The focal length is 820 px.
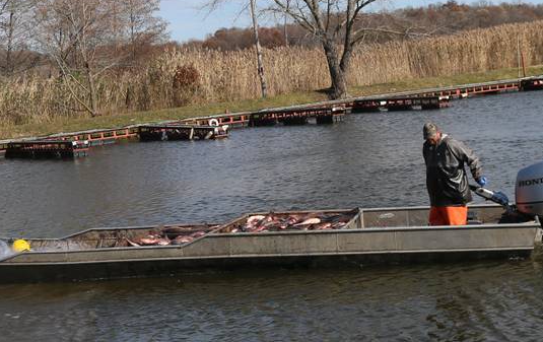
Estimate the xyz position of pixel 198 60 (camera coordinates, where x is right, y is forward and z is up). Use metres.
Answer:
(-3.92, 43.59, 5.94)

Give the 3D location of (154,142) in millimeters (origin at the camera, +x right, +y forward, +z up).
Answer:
(-4838, 33612, 1178)

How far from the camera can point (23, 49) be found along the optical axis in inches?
1893

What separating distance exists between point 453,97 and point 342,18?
7478mm

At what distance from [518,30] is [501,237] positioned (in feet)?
133

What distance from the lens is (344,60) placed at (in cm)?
4231

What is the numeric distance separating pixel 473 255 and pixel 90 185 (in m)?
13.7

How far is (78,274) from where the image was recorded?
12.2 meters

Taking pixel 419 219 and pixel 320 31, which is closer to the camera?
pixel 419 219

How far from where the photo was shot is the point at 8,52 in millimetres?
51044

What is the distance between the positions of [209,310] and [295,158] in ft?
45.0

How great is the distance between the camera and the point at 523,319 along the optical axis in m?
9.32

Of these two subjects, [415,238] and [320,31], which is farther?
[320,31]

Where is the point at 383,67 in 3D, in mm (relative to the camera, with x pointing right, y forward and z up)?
(6261, 46204, 5820)

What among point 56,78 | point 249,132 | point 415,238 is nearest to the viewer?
point 415,238

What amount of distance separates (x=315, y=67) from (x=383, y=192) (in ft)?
94.4

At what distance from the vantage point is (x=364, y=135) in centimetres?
2818

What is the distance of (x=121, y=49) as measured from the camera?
5831 centimetres

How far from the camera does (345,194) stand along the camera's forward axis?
17.2m

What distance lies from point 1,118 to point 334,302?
31618 millimetres

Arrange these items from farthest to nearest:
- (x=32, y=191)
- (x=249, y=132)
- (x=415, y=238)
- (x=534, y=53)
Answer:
(x=534, y=53) > (x=249, y=132) > (x=32, y=191) > (x=415, y=238)

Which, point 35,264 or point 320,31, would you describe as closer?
point 35,264

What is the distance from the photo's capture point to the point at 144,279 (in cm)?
1213
